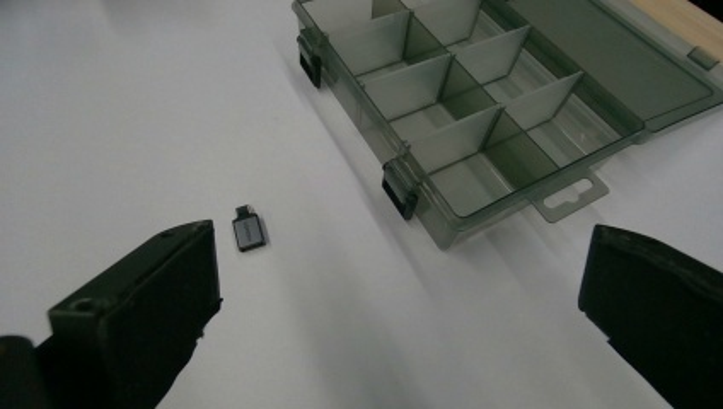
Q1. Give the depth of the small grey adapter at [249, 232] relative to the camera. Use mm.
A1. 202 mm

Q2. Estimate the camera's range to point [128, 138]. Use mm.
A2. 240 mm

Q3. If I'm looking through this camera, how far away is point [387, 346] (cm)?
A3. 18.1 cm

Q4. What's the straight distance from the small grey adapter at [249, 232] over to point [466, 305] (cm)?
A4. 12.1 cm

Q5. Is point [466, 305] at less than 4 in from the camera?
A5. no

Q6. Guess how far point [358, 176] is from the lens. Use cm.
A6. 22.9 cm

